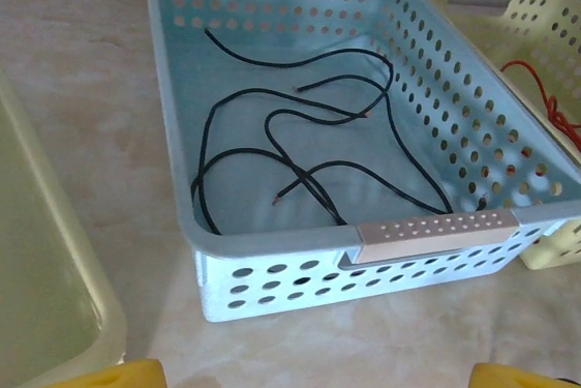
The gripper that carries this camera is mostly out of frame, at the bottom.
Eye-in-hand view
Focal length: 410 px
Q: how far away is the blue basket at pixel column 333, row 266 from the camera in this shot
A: 18.6cm.
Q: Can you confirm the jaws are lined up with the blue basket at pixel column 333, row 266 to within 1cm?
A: Nope.
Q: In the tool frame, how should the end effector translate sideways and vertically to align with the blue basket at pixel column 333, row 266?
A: Right by 0.7cm, down by 2.3cm.
